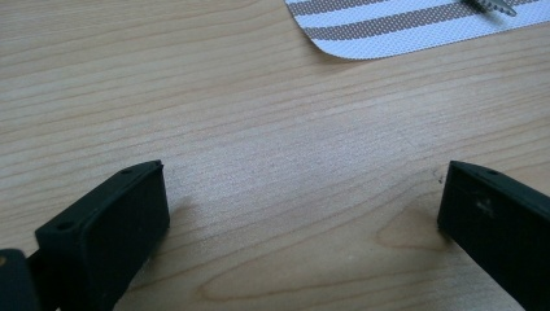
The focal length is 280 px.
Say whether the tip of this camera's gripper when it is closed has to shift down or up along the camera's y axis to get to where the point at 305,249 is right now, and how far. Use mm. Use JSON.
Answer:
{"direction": "down", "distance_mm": 23}

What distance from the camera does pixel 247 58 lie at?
130 millimetres

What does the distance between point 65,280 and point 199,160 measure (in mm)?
58

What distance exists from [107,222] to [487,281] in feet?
0.363

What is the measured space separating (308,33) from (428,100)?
0.204 feet

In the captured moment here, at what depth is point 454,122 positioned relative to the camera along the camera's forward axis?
0.378ft

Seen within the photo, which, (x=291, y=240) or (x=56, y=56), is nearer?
(x=291, y=240)

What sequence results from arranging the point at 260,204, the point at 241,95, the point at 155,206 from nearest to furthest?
the point at 155,206, the point at 260,204, the point at 241,95

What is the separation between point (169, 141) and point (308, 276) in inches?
2.81

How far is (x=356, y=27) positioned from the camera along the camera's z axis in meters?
0.138

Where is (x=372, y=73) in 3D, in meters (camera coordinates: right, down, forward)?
(0.044, -0.037, 0.126)

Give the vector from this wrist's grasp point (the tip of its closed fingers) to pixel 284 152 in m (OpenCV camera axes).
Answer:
(-0.006, -0.009, -0.005)

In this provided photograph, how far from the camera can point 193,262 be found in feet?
0.299

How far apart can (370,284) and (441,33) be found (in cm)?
12.4

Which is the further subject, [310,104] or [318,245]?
[310,104]

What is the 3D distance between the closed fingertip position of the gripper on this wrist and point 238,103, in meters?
0.040

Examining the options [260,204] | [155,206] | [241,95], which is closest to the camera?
[155,206]

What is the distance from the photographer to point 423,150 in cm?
10.9

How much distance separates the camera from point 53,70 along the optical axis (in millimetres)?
126

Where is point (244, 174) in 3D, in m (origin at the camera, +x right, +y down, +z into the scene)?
(-0.012, 0.007, 0.105)

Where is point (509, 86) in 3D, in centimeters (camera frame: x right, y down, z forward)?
(10.3, -3.1, 12.4)

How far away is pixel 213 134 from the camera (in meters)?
0.112

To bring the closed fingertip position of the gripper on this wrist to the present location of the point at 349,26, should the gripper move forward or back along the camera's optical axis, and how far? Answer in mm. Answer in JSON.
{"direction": "forward", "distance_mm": 25}

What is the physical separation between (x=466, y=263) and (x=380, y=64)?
87mm

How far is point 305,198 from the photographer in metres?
0.101

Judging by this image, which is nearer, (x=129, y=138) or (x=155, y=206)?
(x=155, y=206)

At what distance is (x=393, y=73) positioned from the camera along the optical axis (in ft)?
0.415
